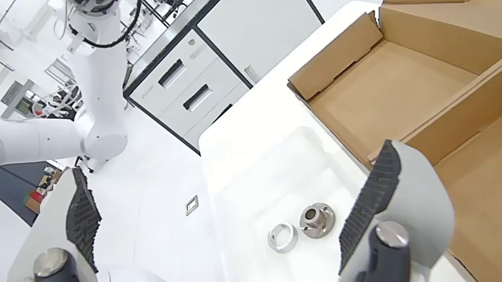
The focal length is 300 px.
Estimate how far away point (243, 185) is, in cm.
63.4
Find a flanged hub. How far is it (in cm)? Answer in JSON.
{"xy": [317, 220], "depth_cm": 42.2}
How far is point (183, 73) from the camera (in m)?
1.07
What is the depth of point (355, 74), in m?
0.59
